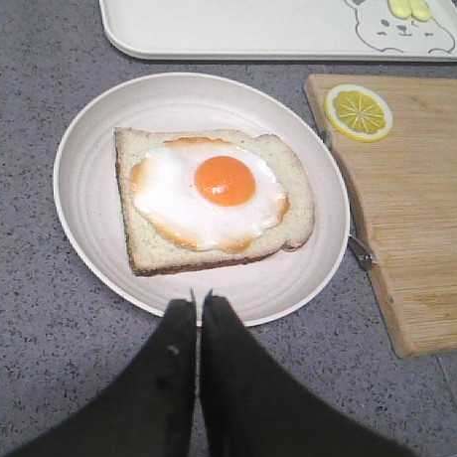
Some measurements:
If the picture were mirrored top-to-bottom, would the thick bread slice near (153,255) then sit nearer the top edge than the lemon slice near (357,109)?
yes
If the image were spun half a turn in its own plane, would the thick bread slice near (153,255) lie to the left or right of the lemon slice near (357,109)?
right
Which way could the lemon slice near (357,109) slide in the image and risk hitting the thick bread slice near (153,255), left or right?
left
